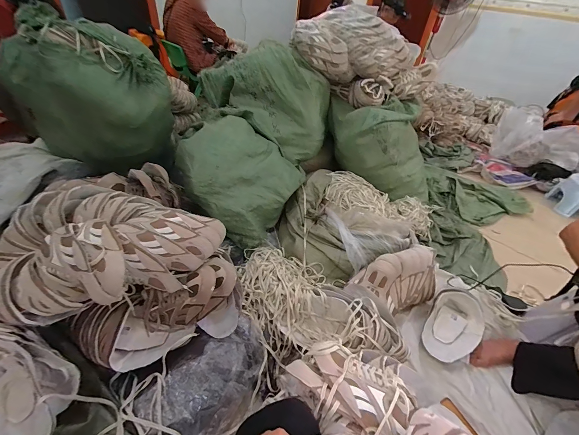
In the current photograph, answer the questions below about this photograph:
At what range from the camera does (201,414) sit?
644mm

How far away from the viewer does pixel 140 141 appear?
37.79 inches

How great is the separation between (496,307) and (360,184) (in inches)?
28.96

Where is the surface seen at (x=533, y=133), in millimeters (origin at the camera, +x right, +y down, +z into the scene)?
(1757, -607, 1960)

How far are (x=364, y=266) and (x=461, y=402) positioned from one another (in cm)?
49.2

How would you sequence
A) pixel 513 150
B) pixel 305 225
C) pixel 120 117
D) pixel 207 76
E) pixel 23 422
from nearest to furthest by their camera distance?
pixel 23 422 < pixel 120 117 < pixel 305 225 < pixel 207 76 < pixel 513 150

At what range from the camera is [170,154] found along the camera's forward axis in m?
1.144

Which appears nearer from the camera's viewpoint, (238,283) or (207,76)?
(238,283)

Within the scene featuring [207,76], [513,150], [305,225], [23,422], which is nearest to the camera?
[23,422]

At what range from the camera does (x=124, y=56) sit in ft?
3.179

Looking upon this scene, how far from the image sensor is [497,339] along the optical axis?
0.987 metres

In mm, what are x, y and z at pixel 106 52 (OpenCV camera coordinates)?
(-637, -573, 947)

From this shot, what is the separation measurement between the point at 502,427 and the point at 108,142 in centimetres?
146.7

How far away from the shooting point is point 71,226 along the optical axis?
0.600m

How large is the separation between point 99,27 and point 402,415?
1.364 meters

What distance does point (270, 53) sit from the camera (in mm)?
1168

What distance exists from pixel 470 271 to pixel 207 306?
1158mm

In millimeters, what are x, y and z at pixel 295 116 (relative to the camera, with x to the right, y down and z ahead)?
(26, -461, 1238)

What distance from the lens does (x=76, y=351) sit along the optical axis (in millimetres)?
657

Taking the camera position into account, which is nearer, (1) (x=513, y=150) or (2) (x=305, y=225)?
(2) (x=305, y=225)

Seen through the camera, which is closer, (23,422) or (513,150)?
(23,422)

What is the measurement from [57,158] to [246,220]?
2.516 feet

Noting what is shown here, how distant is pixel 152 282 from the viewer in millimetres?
654
